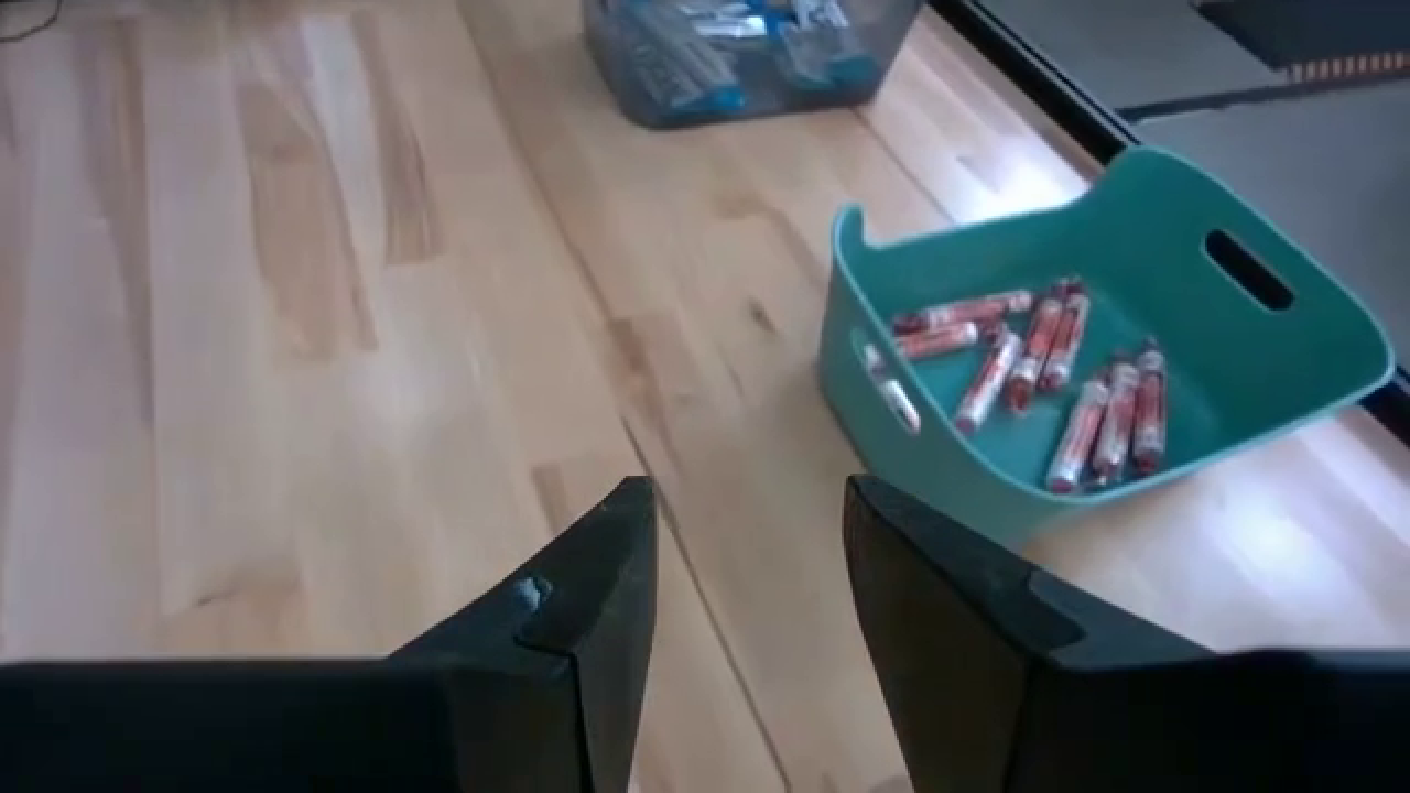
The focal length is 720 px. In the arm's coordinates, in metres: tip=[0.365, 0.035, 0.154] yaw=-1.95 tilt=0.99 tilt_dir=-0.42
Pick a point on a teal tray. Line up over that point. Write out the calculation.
Teal tray: pixel (1201, 283)
Spot straight below the gripper: (700, 732)
Gap right in the picture ≈ 0.234 m
Gap up in the picture ≈ 0.191 m
Picture right, in the arm's axes = (cos(yaw), sin(yaw)) = (cos(-1.95), sin(-1.95)) = (-0.370, -0.929)
Picture up, in the arm's axes = (-sin(yaw), cos(yaw)) = (0.929, -0.370)
Move = gap right × picture right + gap up × picture up = 0.234 × (-0.370, -0.929) + 0.191 × (0.929, -0.370) = (0.091, -0.288) m
Goal = tip + move = (0.365, 0.035) + (0.091, -0.288) = (0.456, -0.253) m
Length of the move = √(0.091² + (-0.288)²) = 0.302 m
Lined up before moving (within 0.02 m)? 0.302 ≥ 0.02, so no
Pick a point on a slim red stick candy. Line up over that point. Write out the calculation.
Slim red stick candy: pixel (1085, 419)
Spot straight below the gripper: (700, 732)
Gap right in the picture ≈ 0.171 m
Gap up in the picture ≈ 0.131 m
Picture right, in the arm's axes = (cos(yaw), sin(yaw)) = (cos(-1.95), sin(-1.95)) = (-0.370, -0.929)
Picture up, in the arm's axes = (-sin(yaw), cos(yaw)) = (0.929, -0.370)
Move = gap right × picture right + gap up × picture up = 0.171 × (-0.370, -0.929) + 0.131 × (0.929, -0.370) = (0.058, -0.207) m
Goal = tip + move = (0.365, 0.035) + (0.058, -0.207) = (0.423, -0.172) m
Length of the move = √(0.058² + (-0.207)²) = 0.215 m
Lined up before moving (within 0.02 m)? 0.215 ≥ 0.02, so no
